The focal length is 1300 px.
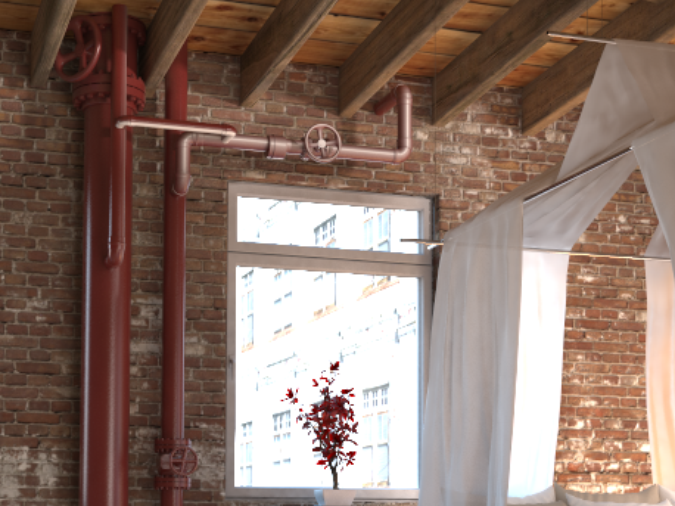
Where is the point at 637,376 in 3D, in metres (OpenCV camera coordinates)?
(1.83, 0.76, 8.07)

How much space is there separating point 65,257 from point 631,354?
3492mm

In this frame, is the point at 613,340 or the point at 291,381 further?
the point at 613,340

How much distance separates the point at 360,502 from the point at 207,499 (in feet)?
2.95

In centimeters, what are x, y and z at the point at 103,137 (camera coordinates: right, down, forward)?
(-122, -59, 686)

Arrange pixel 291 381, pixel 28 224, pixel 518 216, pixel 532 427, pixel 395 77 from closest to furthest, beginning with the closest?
pixel 518 216 < pixel 532 427 < pixel 28 224 < pixel 291 381 < pixel 395 77

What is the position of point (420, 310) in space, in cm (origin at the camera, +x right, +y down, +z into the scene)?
(49, 34, 774)

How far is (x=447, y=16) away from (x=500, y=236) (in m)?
1.31

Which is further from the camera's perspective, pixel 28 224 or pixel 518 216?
pixel 28 224

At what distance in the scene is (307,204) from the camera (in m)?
7.62

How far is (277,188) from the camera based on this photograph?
7.55 metres

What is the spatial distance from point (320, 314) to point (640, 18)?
7.48 feet

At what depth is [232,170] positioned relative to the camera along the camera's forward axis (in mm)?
7396

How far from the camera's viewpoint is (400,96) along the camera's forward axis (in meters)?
7.43

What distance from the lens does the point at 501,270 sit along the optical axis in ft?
18.7

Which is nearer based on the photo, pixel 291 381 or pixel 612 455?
pixel 291 381

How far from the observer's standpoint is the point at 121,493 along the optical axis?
6519 millimetres

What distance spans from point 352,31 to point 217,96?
0.83m

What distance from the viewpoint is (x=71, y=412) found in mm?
6801

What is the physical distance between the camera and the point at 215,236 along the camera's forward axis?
23.9 feet

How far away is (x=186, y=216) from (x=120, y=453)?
1428 millimetres

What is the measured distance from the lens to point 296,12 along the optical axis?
6.62m

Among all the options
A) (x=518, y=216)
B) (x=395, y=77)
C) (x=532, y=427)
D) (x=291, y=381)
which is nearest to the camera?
(x=518, y=216)
